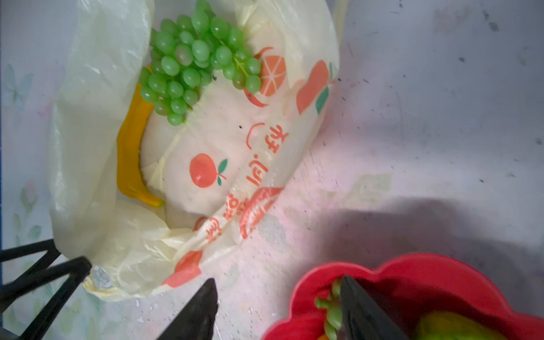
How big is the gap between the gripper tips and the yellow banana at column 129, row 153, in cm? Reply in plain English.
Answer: Distance from the claw tips to the yellow banana at column 129, row 153 is estimated at 29.1 cm.
